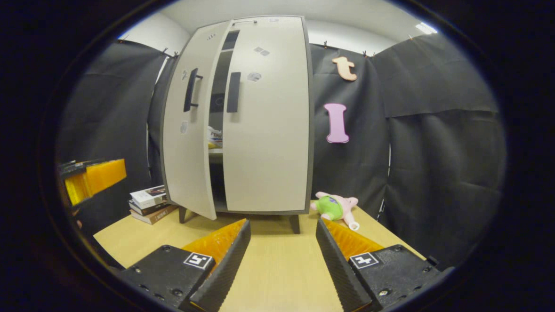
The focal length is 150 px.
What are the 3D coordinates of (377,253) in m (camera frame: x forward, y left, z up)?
(0.058, -0.063, -0.068)

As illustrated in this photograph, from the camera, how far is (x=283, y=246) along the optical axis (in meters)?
0.41

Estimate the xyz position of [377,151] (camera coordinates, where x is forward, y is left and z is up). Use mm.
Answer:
(935, -734, 45)

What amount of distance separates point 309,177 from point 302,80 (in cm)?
35.1

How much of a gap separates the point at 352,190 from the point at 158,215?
1175mm

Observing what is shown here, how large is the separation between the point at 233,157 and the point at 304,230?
0.42 metres

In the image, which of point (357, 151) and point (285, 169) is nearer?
point (285, 169)

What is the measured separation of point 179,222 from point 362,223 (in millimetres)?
793

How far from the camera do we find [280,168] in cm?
44.6

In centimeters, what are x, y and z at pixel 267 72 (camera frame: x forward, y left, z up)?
(39.7, 3.1, 29.1)

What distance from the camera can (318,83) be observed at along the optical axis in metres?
0.93

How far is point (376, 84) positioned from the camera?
2.969 ft

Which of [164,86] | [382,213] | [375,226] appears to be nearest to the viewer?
[375,226]

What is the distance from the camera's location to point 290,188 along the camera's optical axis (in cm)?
46.0

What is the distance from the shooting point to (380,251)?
0.06 metres

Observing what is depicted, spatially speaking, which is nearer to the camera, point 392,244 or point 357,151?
point 392,244

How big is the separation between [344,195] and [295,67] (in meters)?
0.96

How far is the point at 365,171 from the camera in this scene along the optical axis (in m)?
0.95

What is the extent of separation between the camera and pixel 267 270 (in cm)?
29.1

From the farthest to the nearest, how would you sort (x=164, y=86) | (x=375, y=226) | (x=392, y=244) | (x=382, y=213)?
(x=382, y=213) > (x=164, y=86) > (x=375, y=226) > (x=392, y=244)

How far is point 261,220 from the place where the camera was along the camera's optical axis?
0.60m

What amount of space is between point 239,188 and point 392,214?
1180mm

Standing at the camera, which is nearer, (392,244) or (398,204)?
(392,244)
